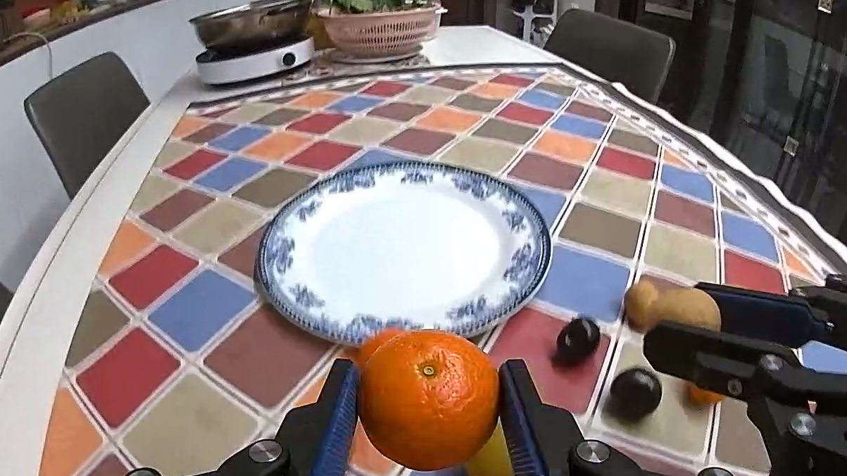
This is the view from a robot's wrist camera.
(1) After a quarter turn clockwise of the image, which of the large yellow-green fruit @ column 489, row 470 or the orange @ column 431, row 387 lies closer to the right edge?
Solution: the orange
(2) Cropping slivers off the image's lower edge, which object is lost sooner, the orange @ column 431, row 387 or the large yellow-green fruit @ column 489, row 470?
Solution: the large yellow-green fruit
